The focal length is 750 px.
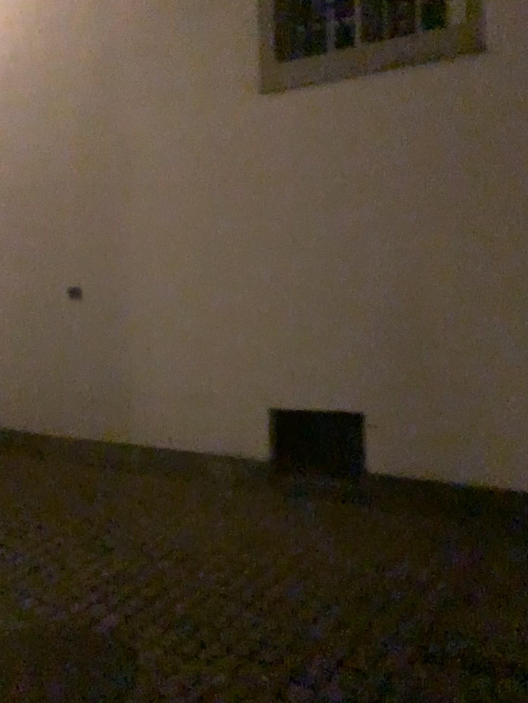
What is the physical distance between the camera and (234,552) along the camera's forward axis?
12.6 ft

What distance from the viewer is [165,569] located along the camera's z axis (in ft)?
12.1

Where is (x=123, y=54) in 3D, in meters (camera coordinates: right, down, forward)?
(-0.92, -1.94, 4.82)

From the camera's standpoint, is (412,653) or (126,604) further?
(126,604)

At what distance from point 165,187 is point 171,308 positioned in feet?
2.57

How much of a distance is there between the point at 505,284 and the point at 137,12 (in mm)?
2904

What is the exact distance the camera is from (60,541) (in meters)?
4.05

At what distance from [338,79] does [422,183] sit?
800 millimetres

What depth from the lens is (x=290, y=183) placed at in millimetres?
4328

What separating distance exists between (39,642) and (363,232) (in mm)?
2569

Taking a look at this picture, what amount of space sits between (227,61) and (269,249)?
118cm

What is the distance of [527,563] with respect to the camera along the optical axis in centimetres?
354

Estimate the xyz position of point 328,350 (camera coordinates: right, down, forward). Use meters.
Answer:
(0.37, -0.01, 4.27)

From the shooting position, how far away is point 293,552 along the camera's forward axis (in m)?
3.81

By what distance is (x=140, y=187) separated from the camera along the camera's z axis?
488cm

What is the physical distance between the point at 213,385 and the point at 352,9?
236 cm

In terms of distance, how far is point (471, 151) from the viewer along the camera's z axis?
3.78 m

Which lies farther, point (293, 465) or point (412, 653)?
point (293, 465)

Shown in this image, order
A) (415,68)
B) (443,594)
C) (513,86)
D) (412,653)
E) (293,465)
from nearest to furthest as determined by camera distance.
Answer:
(412,653) → (443,594) → (513,86) → (415,68) → (293,465)

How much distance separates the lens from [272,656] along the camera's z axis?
9.56ft

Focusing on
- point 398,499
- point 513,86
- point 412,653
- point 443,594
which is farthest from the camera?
point 398,499

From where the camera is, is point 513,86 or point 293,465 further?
point 293,465

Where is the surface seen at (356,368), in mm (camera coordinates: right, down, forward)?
(513, 91, 4193)
